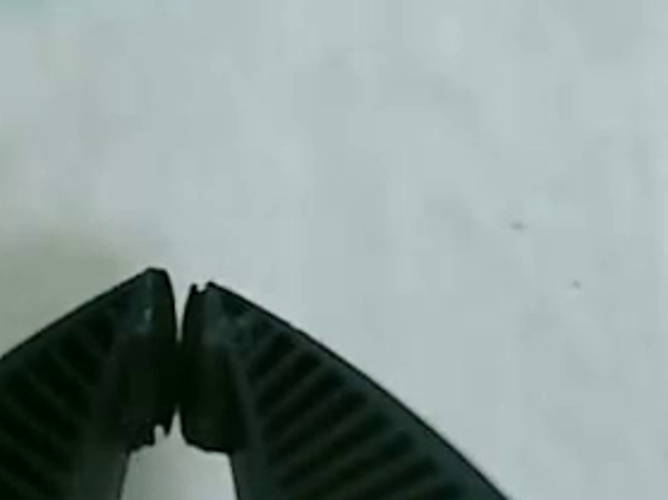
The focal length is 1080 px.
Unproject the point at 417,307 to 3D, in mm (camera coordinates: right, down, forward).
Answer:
(12, 8, 152)

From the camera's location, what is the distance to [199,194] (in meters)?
0.148

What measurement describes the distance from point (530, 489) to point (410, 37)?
65 mm

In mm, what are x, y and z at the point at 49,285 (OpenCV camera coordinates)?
(-39, 5, 145)

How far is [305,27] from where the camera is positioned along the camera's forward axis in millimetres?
151

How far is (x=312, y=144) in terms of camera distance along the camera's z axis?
0.493ft

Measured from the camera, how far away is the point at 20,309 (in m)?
0.144

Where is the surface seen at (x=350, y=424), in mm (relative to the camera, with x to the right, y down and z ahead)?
(2, 17, 110)

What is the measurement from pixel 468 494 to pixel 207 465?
0.055 metres

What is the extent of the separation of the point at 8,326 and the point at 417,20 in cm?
7.1

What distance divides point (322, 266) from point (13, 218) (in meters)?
0.043

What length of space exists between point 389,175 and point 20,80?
53mm

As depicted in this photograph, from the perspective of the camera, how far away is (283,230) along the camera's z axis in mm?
149

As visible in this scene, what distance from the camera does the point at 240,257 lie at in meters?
0.149

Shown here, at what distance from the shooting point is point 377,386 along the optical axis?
4.52 inches

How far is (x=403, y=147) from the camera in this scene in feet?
0.499

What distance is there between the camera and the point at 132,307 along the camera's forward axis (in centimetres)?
12.6

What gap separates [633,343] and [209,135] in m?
0.066
